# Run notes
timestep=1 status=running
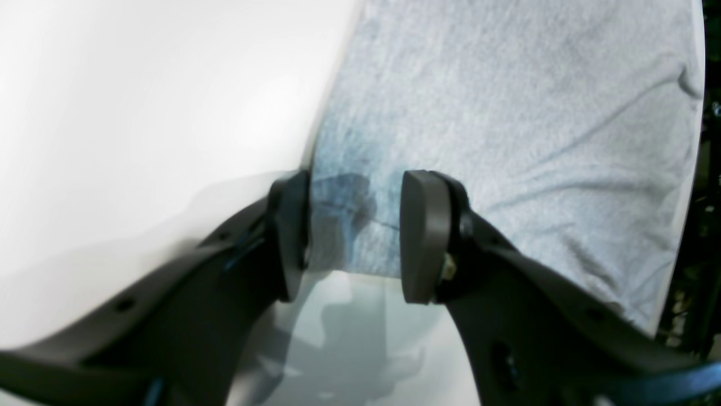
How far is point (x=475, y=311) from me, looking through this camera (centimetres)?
about 8.3 cm
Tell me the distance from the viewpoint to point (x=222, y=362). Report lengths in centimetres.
about 7.5 cm
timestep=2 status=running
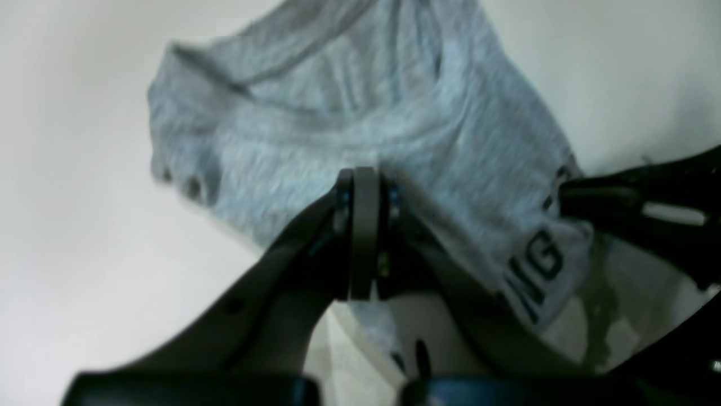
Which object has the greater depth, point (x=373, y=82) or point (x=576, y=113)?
point (x=576, y=113)
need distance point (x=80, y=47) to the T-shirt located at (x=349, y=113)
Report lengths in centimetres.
about 14.6 cm
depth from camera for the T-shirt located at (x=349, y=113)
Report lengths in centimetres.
about 18.4 cm
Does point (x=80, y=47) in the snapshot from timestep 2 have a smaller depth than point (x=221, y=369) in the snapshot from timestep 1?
no
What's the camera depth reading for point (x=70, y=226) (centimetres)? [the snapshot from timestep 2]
about 15.0 cm
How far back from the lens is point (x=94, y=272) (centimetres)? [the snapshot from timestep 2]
about 15.0 cm
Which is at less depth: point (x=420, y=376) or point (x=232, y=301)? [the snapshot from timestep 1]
point (x=232, y=301)
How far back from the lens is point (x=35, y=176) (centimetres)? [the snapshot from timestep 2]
about 14.9 cm
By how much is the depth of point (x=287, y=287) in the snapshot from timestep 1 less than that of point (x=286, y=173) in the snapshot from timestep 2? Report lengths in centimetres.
7.8 cm
